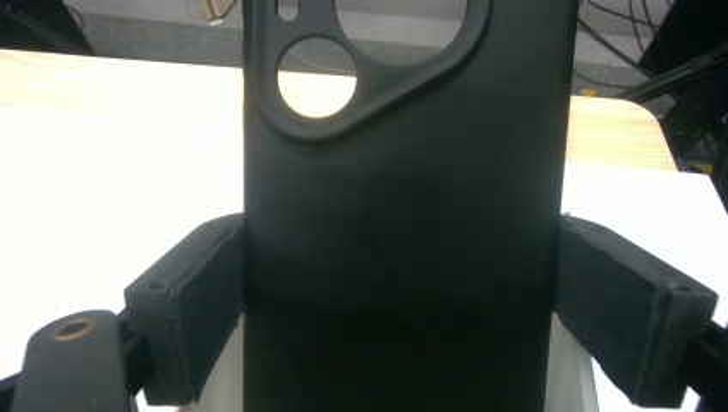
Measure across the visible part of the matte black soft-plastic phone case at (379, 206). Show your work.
Actual size ≈ 7.0 cm
Edge pixels: (246, 206), (558, 206)
Apparent size = 558 − 246 = 312 px
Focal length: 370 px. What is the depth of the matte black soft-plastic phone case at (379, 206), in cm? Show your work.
Distance from the camera = focal length × actual size ÷ apparent size = 370 × 7.0 ÷ 312 = 8.3 cm
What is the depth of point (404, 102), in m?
0.08
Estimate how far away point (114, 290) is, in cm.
20.9
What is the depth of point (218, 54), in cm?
144.8
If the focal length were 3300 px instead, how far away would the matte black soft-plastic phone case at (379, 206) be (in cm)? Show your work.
Distance from the camera = focal length × actual size ÷ apparent size = 3300 × 7.0 ÷ 312 = 74.0 cm
